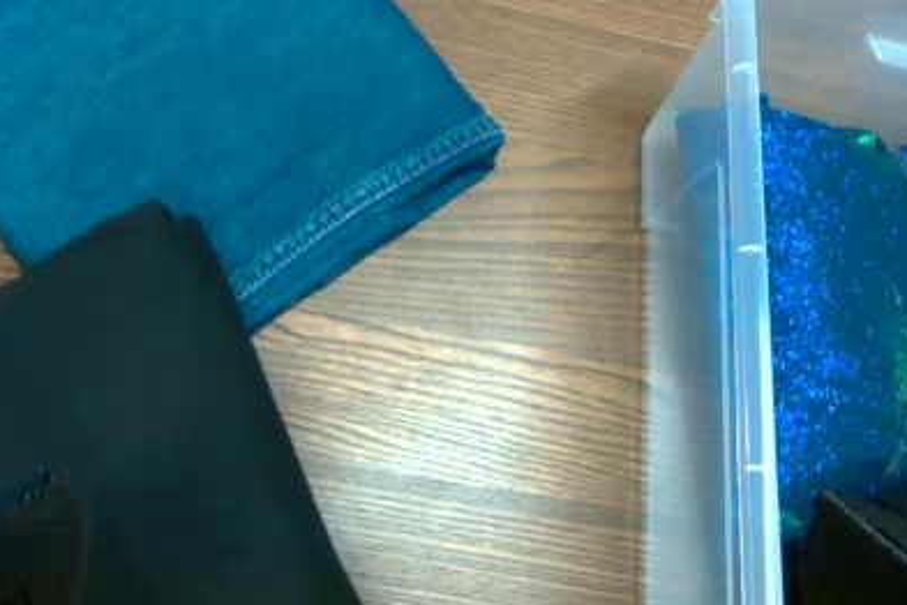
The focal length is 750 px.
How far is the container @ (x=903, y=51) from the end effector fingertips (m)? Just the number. 0.393
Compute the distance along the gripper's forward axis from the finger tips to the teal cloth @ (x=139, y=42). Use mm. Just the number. 292
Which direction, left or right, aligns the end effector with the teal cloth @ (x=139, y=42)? left
